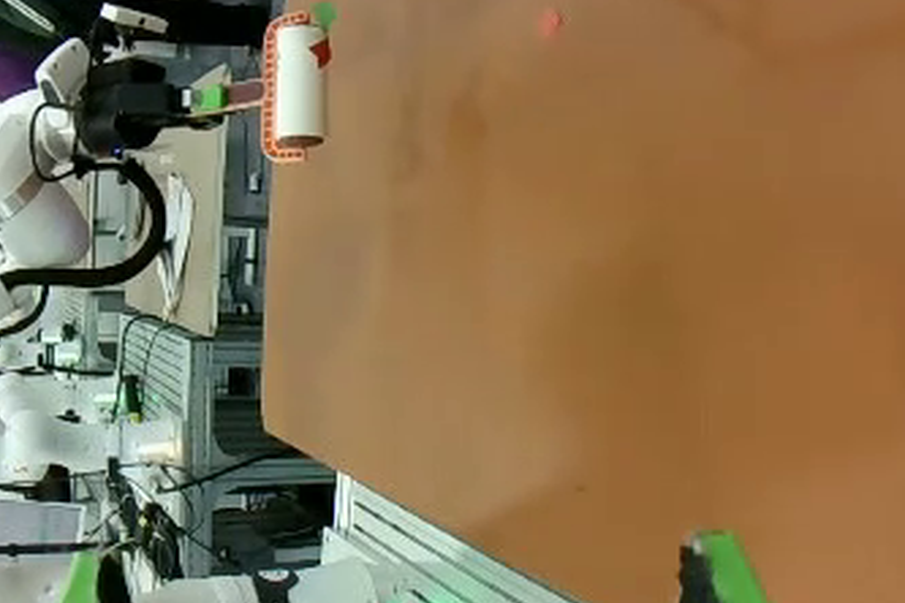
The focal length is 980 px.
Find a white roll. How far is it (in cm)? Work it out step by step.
Location: (300, 104)
Endpoints: (300, 25), (300, 145)
Size in the image = 145 - 25 = 120 px
Real size ≈ 10.8 cm
Distance from the camera = focal length · real size / size in the image = 980 · 10.8 / 120 = 88.2 cm
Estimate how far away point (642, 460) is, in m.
0.604
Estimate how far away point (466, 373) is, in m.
0.811
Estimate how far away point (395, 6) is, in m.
0.951
